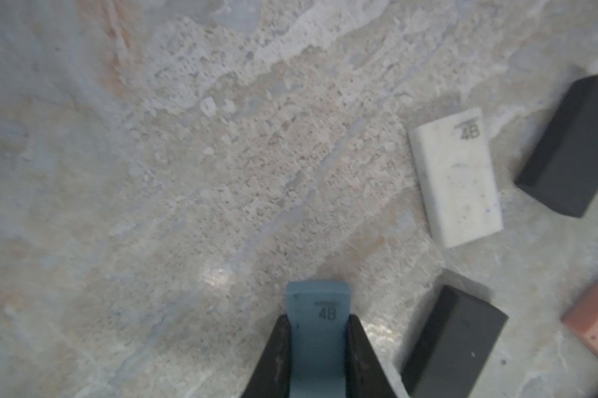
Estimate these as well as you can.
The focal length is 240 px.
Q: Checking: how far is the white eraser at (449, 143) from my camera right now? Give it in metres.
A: about 0.085 metres
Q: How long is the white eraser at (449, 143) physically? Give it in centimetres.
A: about 4.4 centimetres
